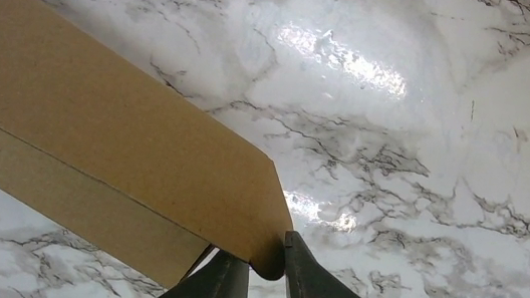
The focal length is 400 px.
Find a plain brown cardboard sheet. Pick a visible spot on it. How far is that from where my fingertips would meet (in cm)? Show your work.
Where the fingertips would meet: pixel (266, 239), depth ≈ 14.9 cm
Plain brown cardboard sheet: pixel (66, 127), depth ≈ 10.3 cm
Ahead = object depth − fingertip depth = 10.3 − 14.9 = -4.6 cm
Right of the fingertips ≈ -5.1 cm
Down from the fingertips ≈ -3.5 cm
Total distance = √(ahead² + right² + down²) = √((-4.6)² + (-5.1)² + (-3.5)²) = 7.7 cm
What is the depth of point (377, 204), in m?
0.26
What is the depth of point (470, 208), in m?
0.28
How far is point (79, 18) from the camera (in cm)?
20.5
